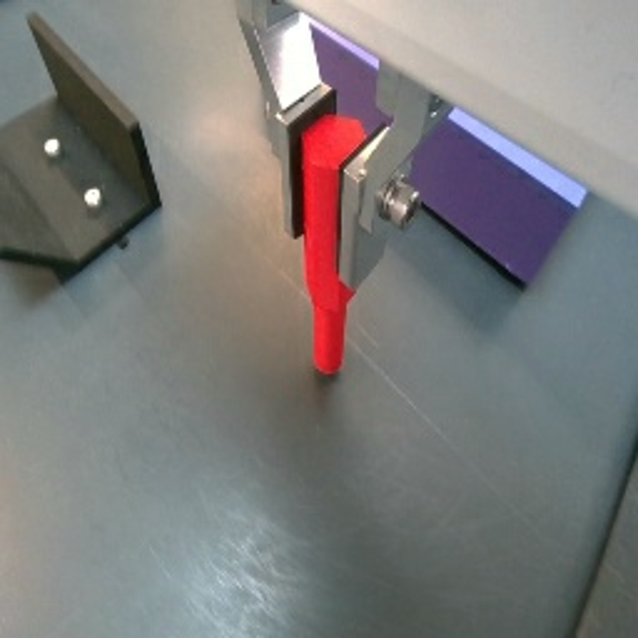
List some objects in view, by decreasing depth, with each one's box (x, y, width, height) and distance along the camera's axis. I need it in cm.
1. black bracket: [0, 15, 162, 259]; 25.4 cm
2. purple block: [314, 30, 262, 254]; 22.1 cm

